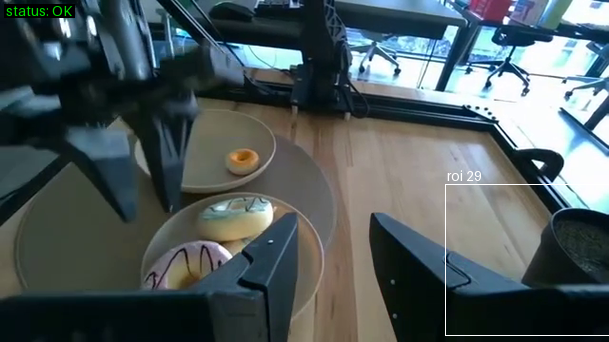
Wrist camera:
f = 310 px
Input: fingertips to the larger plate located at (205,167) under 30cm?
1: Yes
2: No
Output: 2: No
